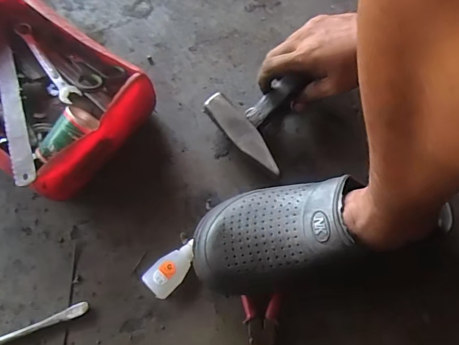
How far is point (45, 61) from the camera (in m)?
0.516
